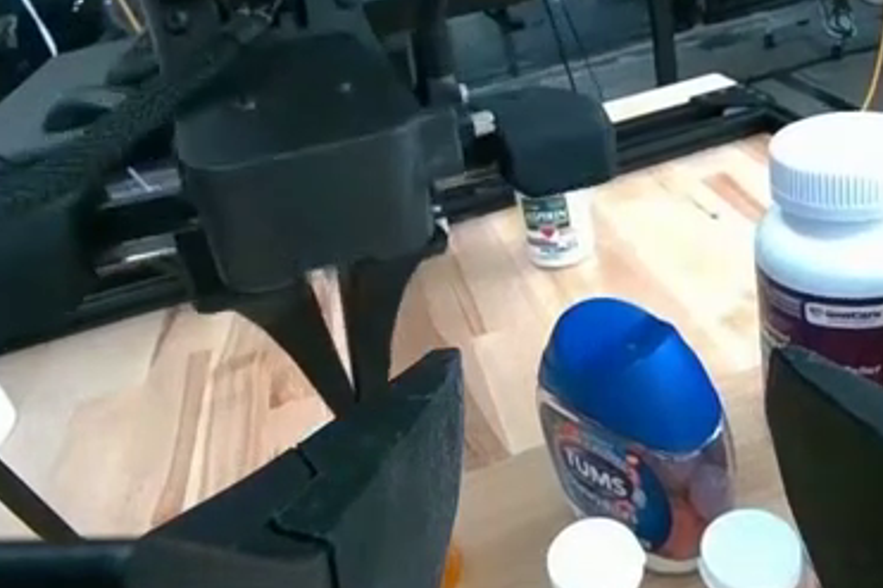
**Question:** In standard image pixel coordinates, would the check x(the blue-capped bottle @ x=631, y=413) < x(the white cap @ x=850, y=170) pass?
**Answer:** Yes.

**Question:** Shifting the blue-capped bottle @ x=631, y=413 which way, left or right in the camera view, would widen the horizontal gap between it and the white bottle @ x=850, y=232?
**Answer:** Left.

